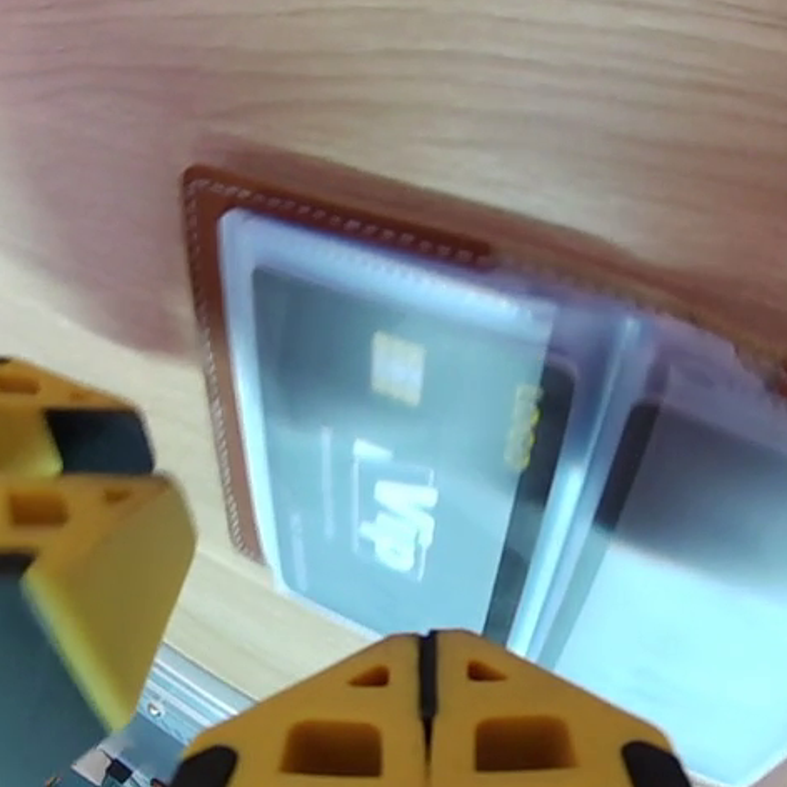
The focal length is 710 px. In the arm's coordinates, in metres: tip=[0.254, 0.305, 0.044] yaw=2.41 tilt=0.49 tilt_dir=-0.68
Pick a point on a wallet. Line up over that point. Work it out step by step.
Wallet: at (472, 421)
Spot straight below the gripper: (514, 532)
Gap right in the picture ≈ -0.008 m
Gap up in the picture ≈ 0.021 m
Picture right, in the arm's axes = (cos(yaw), sin(yaw)) = (cos(2.41), sin(2.41)) = (-0.744, 0.668)
Picture up, in the arm's axes = (-sin(yaw), cos(yaw)) = (-0.668, -0.744)
Move = gap right × picture right + gap up × picture up = -0.008 × (-0.744, 0.668) + 0.021 × (-0.668, -0.744) = (-0.008, -0.021) m
Target = tip + move = (0.254, 0.305) + (-0.008, -0.021) = (0.246, 0.284) m
Length of the move = √((-0.008)² + (-0.021)²) = 0.022 m
Lined up before the move (within 0.02 m)? 0.022 ≥ 0.02, so no
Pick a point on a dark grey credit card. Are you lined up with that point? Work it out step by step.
Dark grey credit card: at (412, 426)
Spot straight below the gripper: (514, 532)
Gap right in the picture ≈ -0.018 m
Gap up in the picture ≈ 0.016 m
Picture right, in the arm's axes = (cos(yaw), sin(yaw)) = (cos(2.41), sin(2.41)) = (-0.744, 0.668)
Picture up, in the arm's axes = (-sin(yaw), cos(yaw)) = (-0.668, -0.744)
Move = gap right × picture right + gap up × picture up = -0.018 × (-0.744, 0.668) + 0.016 × (-0.668, -0.744) = (0.003, -0.024) m
Target = tip + move = (0.254, 0.305) + (0.003, -0.024) = (0.257, 0.281) m
Length of the move = √(0.003² + (-0.024)²) = 0.024 m
Lined up (within 0.02 m)? 0.024 ≥ 0.02, so no
